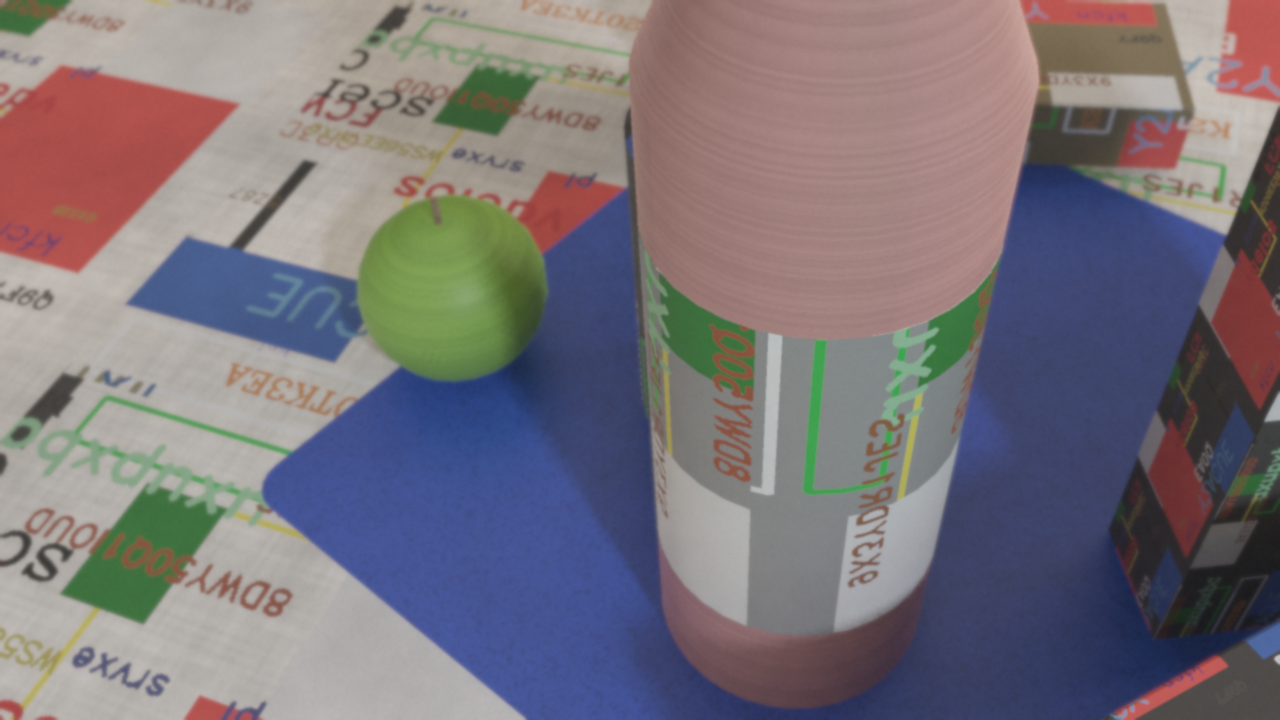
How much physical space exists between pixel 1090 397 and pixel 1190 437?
0.319ft

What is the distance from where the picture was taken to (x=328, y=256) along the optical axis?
19.00 inches

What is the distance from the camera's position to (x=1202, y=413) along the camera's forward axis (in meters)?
0.314

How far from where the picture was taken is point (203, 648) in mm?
371

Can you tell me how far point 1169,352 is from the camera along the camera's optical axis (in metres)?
0.430

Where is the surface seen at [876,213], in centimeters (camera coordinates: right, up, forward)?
(4.0, 2.5, 21.5)

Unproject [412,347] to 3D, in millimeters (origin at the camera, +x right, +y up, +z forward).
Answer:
(-73, 4, 403)

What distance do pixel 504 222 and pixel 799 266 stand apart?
0.662 ft

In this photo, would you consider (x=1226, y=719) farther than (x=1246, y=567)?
No

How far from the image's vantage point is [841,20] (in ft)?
0.654

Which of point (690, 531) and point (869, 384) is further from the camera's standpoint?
point (690, 531)

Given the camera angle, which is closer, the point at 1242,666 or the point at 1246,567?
the point at 1242,666

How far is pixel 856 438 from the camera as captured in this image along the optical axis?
26.1 centimetres

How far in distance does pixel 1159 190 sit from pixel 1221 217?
25 mm

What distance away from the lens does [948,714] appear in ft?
1.134

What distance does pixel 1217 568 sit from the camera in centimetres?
33.1

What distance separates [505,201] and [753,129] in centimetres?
29.9
